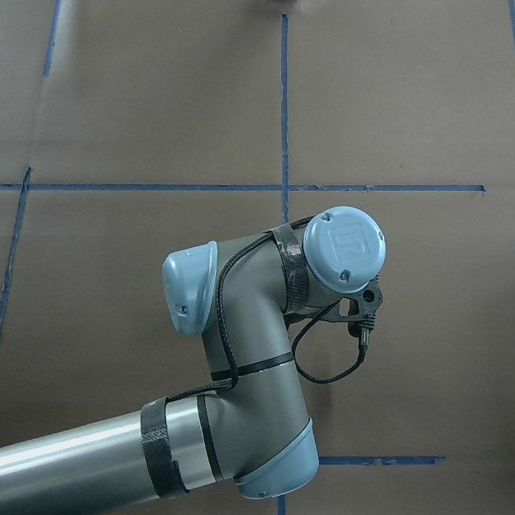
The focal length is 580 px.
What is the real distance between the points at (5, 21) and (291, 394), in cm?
90.0
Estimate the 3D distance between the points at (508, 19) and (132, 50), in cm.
65.9
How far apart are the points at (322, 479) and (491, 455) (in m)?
0.22
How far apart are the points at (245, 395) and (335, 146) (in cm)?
54.5
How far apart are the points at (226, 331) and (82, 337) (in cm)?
41.4
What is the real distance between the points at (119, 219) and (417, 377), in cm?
49.5
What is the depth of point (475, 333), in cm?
82.0
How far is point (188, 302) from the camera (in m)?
0.48
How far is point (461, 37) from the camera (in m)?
1.00
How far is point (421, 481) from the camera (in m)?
0.75
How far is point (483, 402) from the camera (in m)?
0.79
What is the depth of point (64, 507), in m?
0.46
